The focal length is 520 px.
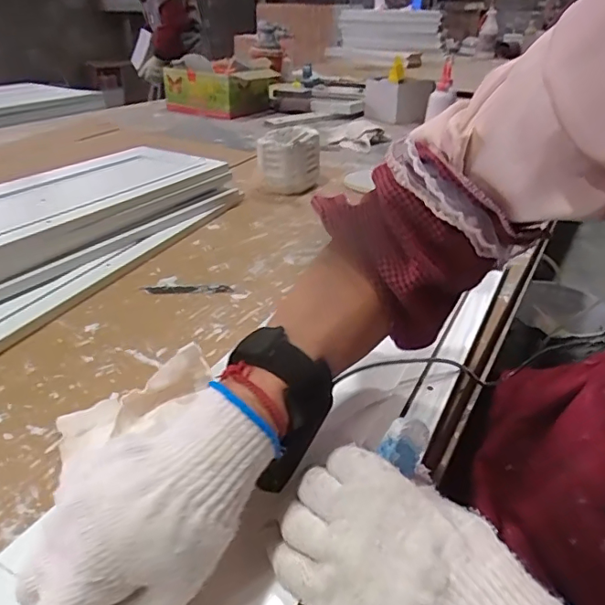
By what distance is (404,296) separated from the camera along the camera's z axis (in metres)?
0.29

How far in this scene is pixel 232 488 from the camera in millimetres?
240

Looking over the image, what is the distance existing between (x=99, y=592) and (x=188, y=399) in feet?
0.56

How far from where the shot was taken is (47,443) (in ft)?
1.20

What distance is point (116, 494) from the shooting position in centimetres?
22.7

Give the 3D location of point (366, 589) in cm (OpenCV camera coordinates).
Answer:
(2.9, 13.0, 23.7)

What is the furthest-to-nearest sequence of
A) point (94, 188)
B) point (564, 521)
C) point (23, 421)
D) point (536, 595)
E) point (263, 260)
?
point (94, 188)
point (263, 260)
point (23, 421)
point (564, 521)
point (536, 595)

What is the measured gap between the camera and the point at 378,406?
400mm

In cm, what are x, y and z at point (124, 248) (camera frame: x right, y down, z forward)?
(-20.9, -6.4, 61.5)

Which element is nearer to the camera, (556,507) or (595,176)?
(595,176)

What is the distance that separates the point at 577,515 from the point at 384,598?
6.74 inches

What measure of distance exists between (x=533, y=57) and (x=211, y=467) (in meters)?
0.25

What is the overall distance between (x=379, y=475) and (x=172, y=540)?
10.6 cm

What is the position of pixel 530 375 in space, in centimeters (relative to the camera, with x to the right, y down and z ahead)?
(22.8, 7.3, 52.3)

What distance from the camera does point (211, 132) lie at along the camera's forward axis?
1.26 metres

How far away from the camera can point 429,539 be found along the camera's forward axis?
241 millimetres

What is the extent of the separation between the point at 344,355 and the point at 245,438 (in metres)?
0.08

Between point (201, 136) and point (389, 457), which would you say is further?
point (201, 136)

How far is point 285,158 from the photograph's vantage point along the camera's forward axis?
0.81 meters

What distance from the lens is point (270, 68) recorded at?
1.48 metres

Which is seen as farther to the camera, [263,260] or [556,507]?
[263,260]

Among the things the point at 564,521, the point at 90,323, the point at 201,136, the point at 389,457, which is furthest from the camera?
the point at 201,136

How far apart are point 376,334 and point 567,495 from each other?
17.5cm
